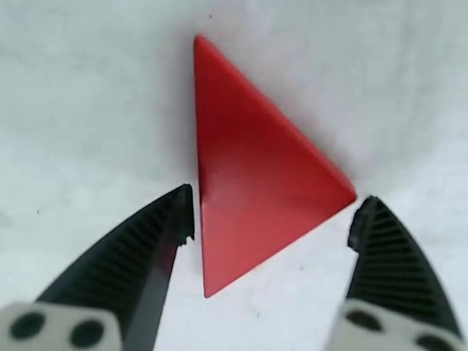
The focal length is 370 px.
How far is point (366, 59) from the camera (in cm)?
10.6
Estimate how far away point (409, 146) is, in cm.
11.5
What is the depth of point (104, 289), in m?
0.087
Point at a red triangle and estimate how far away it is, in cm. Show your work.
Pixel: (271, 188)
Opposite edges: (199, 166), (328, 160)
Span in the image = sqrt((328 - 199)^2 + (166 - 160)^2) = 129 px
Real span: about 4.1 cm
Depth = focal length * real span / span in the image = 370 * 4.1 / 129 = 11.8 cm
